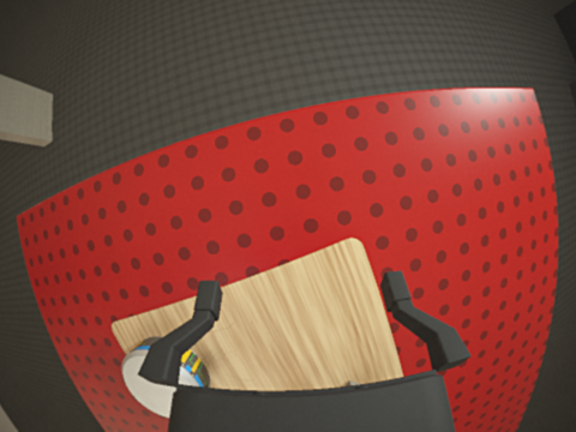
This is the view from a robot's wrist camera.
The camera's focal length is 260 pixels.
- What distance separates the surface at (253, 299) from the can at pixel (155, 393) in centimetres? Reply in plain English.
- The distance of the surface at (253, 299) from the can at pixel (155, 393) is about 13.5 cm.
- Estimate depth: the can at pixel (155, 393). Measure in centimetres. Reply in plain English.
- Looking through the camera, the can at pixel (155, 393) is about 17.8 cm away.
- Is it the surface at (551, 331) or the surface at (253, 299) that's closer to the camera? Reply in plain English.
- Looking at the surface at (551, 331) and the surface at (253, 299), what sits nearer the lens is the surface at (253, 299).
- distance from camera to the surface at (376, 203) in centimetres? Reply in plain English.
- In camera coordinates, the surface at (376, 203) has a depth of 19.6 cm.
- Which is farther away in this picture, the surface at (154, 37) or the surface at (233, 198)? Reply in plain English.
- Checking the surface at (154, 37) against the surface at (233, 198), the farther from the camera turns out to be the surface at (154, 37).
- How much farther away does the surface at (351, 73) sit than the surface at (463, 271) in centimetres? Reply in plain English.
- The depth of the surface at (351, 73) exceeds that of the surface at (463, 271) by 65.9 cm.
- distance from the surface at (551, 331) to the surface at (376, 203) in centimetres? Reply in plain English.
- The segment joining the surface at (551, 331) and the surface at (376, 203) has a length of 189.1 cm.
